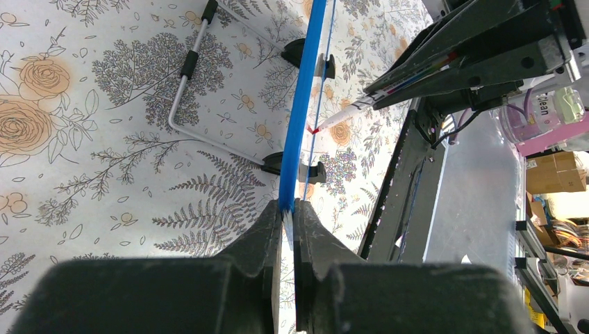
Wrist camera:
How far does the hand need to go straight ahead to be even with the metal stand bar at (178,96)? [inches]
5.6
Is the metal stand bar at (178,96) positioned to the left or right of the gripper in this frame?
left
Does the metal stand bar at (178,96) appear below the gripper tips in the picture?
no
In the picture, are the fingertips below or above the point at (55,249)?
above
